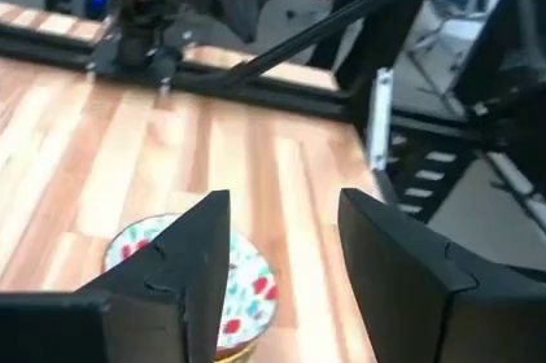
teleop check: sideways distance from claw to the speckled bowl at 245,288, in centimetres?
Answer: For the fingers to line up with the speckled bowl at 245,288, the hand should shift 1.4 centimetres left.
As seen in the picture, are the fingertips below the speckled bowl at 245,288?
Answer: No.
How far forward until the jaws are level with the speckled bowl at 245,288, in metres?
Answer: For the fingertips to be even with the speckled bowl at 245,288, the arm must advance 0.163 metres.
